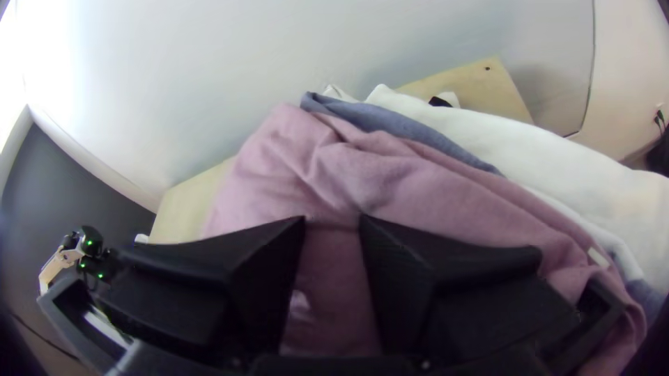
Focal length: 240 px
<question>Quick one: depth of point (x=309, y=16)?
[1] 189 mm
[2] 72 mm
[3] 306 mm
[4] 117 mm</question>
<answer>[3] 306 mm</answer>
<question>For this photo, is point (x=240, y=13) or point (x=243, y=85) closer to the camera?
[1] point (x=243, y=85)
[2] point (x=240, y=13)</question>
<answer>[2] point (x=240, y=13)</answer>
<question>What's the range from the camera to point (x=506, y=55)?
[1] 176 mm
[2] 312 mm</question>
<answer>[2] 312 mm</answer>
